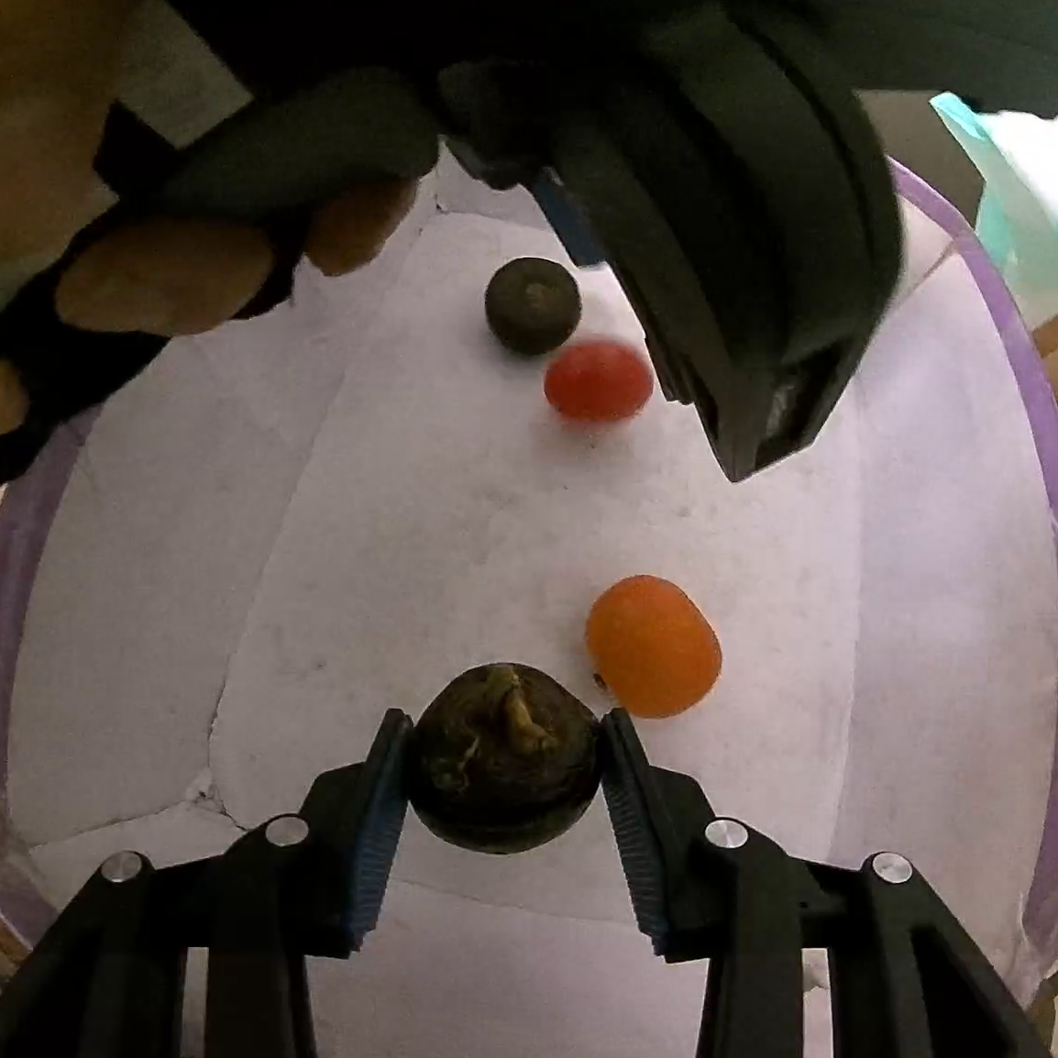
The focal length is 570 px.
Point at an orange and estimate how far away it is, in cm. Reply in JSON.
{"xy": [652, 646], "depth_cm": 17.0}
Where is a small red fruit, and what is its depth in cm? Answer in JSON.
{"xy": [596, 382], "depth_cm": 20.1}
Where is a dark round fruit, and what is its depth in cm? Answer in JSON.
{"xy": [500, 766], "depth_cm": 10.2}
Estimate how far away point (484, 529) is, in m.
0.20
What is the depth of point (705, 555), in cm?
21.3
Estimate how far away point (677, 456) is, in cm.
22.2
